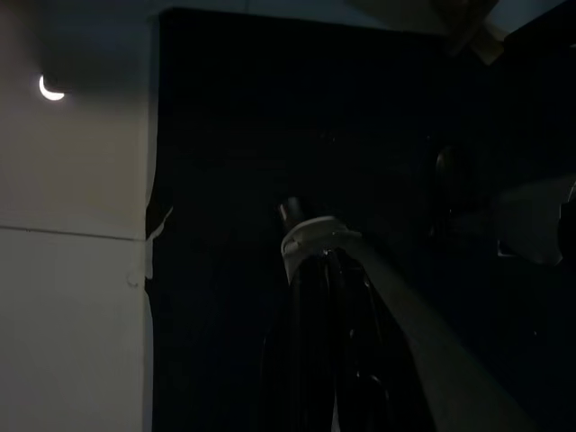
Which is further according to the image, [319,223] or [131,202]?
[131,202]

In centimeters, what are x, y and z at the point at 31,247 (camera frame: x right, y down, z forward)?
(-45.6, 6.0, 60.3)

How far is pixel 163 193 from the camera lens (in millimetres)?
607

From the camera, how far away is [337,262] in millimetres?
91

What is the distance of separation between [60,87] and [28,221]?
0.755ft

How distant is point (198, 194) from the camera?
59.7 centimetres

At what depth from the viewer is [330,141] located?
61.1cm

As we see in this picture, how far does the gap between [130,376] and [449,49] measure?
0.766 meters

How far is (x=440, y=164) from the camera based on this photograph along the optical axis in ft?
2.045

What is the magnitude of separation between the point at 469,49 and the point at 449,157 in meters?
0.182

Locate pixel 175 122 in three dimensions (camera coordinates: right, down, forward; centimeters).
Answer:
(-20.5, -14.7, 59.9)

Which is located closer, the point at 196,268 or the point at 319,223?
the point at 319,223

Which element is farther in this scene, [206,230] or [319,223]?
[206,230]

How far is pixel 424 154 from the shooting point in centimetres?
62.0

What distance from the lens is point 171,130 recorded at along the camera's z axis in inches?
23.66

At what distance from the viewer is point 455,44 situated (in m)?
0.590

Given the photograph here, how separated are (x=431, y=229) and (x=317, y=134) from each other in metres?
0.255

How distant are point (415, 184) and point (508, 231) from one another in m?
0.221

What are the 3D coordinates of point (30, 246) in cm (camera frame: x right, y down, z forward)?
(-45.8, 5.8, 60.3)

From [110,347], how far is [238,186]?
34.5cm

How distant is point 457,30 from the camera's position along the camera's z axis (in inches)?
22.41
